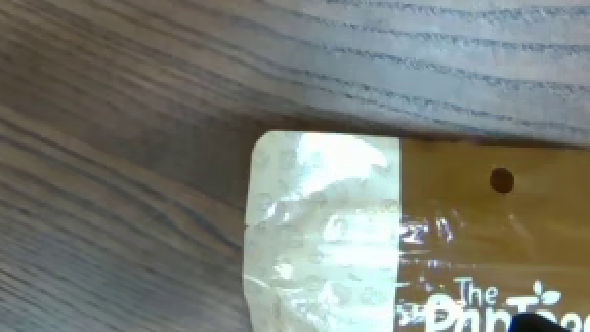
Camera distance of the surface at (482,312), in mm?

207 mm

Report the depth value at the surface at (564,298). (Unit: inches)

8.4 in

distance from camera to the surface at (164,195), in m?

0.236 m

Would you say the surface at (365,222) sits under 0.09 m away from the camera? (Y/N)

N

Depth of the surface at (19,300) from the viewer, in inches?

9.4 in

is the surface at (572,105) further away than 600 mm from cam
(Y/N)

N

